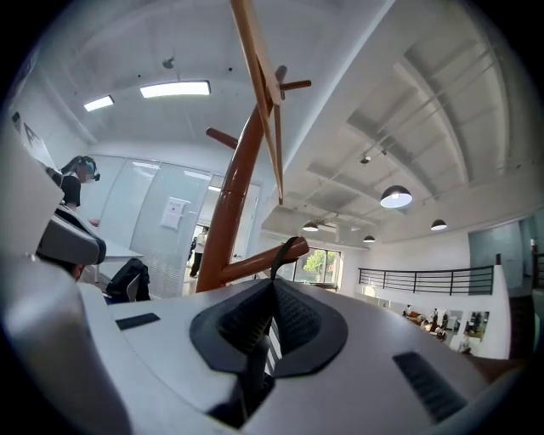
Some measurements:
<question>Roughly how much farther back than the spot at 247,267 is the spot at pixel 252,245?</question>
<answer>2.0 m</answer>
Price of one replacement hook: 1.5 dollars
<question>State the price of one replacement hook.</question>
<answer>1.5 dollars</answer>
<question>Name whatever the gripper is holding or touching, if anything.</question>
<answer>a thin black strap or loop</answer>
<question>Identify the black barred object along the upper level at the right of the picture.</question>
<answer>It is a black metal railing.</answer>
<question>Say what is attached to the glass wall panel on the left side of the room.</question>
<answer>a white sheet of paper</answer>
